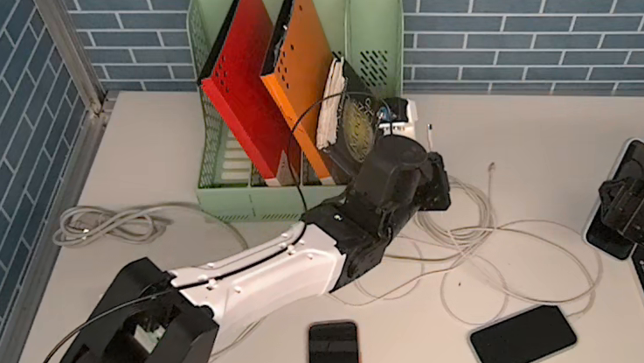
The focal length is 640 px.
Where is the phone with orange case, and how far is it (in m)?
(333, 347), 0.891 m
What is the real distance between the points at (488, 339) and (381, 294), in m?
0.169
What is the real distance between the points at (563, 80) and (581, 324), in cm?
49.7
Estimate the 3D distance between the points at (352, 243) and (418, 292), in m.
0.360
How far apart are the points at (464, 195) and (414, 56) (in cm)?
28.9
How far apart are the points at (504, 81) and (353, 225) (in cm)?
67.3
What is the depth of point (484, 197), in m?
1.081
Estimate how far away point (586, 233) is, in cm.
80.4
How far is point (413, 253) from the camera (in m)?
1.017
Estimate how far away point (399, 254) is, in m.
1.014
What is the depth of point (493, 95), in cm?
127.0
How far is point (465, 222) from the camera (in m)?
1.058
